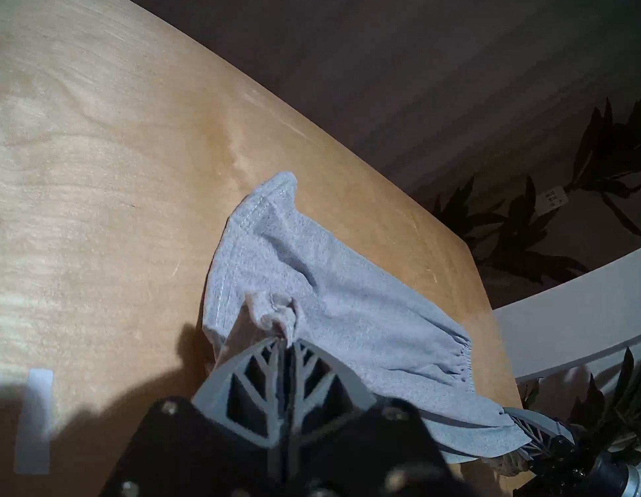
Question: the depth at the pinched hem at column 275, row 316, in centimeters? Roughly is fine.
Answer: 12 centimeters

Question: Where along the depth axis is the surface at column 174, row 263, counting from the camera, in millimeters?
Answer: 190 millimeters

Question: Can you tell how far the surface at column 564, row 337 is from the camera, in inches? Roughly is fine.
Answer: 32 inches

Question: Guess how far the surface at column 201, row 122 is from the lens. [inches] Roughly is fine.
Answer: 11 inches

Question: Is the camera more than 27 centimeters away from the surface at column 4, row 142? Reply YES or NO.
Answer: NO

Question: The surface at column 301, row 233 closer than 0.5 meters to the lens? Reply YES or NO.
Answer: YES

